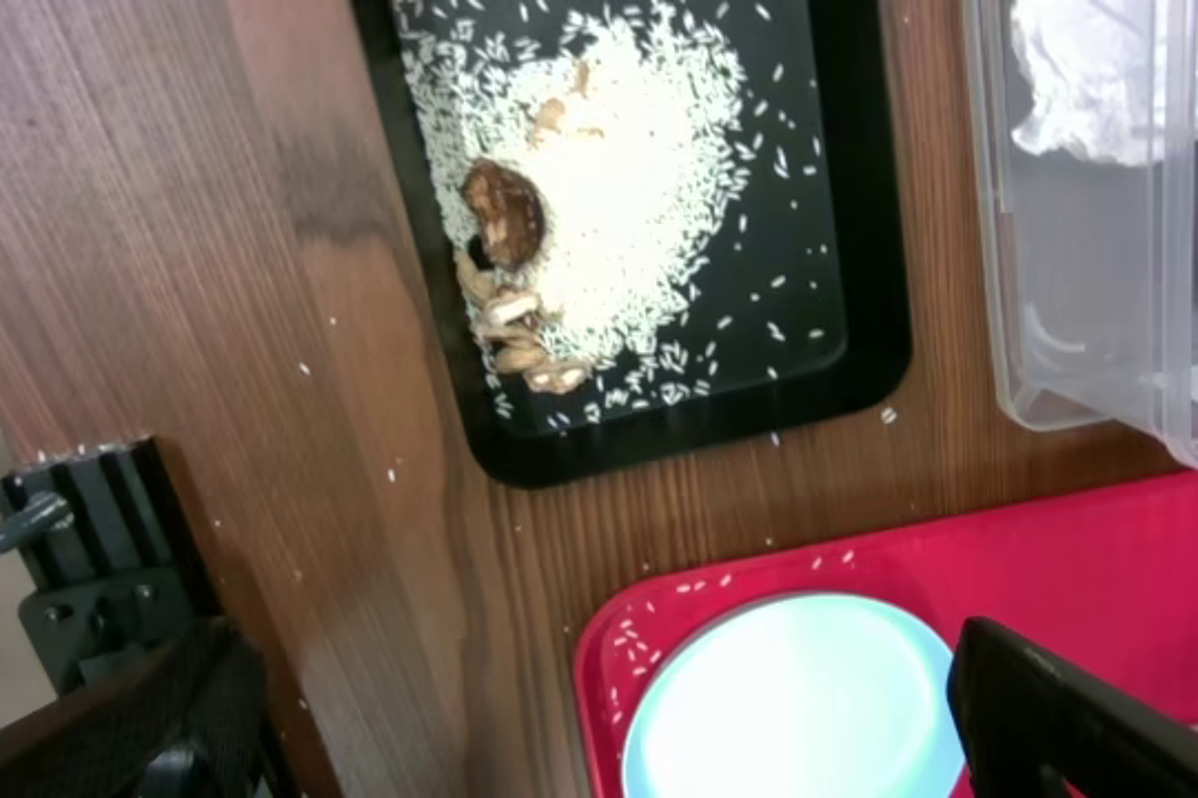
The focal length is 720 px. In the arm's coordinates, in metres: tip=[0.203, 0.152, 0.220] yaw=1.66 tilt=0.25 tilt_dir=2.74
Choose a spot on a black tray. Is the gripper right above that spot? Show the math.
Black tray: pixel (533, 453)
Where the gripper would land: (543, 355)
Offset right in the image ≈ -0.006 m
Offset up in the image ≈ -0.045 m
Image right, in the arm's axes = (cos(yaw), sin(yaw)) = (cos(1.66), sin(1.66)) = (-0.089, 0.996)
Image up, in the arm's axes = (-sin(yaw), cos(yaw)) = (-0.996, -0.089)
Move = offset right × image right + offset up × image up = -0.006 × (-0.089, 0.996) + (-0.045) × (-0.996, -0.089) = (0.045, -0.002) m
Goal = tip + move = (0.203, 0.152) + (0.045, -0.002) = (0.248, 0.150) m
Distance to move = √(0.045² + (-0.002)²) = 0.045 m
Lined up (within 0.02 m)? 0.045 ≥ 0.02, so no
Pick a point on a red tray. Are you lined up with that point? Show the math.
Red tray: pixel (1150, 575)
Where the gripper would land: (543, 355)
Offset right in the image ≈ 0.336 m
Offset up in the image ≈ -0.130 m
Image right, in the arm's axes = (cos(yaw), sin(yaw)) = (cos(1.66), sin(1.66)) = (-0.089, 0.996)
Image up, in the arm's axes = (-sin(yaw), cos(yaw)) = (-0.996, -0.089)
Move = offset right × image right + offset up × image up = 0.336 × (-0.089, 0.996) + (-0.130) × (-0.996, -0.089) = (0.100, 0.346) m
Goal = tip + move = (0.203, 0.152) + (0.100, 0.346) = (0.303, 0.498) m
Distance to move = √(0.100² + 0.346²) = 0.360 m
Lined up (within 0.02 m)? 0.360 ≥ 0.02, so no
